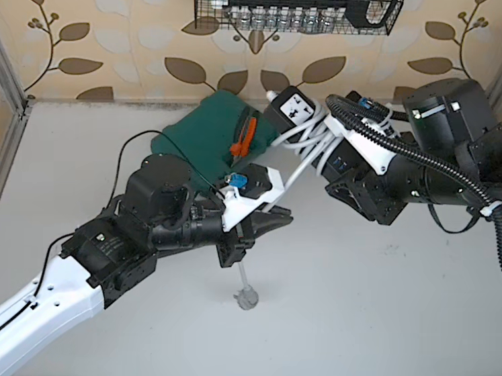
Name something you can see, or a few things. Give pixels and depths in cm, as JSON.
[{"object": "orange black pliers", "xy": [239, 151], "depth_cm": 106.9}]
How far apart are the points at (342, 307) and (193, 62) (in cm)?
63.8
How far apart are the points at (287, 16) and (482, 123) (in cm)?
50.8
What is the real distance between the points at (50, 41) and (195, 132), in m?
0.397
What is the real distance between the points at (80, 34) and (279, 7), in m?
0.488
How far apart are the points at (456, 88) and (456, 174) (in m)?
0.084
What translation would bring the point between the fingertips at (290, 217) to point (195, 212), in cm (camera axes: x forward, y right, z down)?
-6.6, -12.2, -1.5
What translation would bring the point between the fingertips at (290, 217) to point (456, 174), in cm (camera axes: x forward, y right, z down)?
-23.9, 10.8, -6.8
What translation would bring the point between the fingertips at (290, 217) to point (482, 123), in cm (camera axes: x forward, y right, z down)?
-20.8, 14.6, -11.3
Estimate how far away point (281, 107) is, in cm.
62.4
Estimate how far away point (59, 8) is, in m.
1.073
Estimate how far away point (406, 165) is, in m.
0.526
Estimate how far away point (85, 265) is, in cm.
51.2
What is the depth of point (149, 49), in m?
1.140
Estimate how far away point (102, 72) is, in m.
1.201
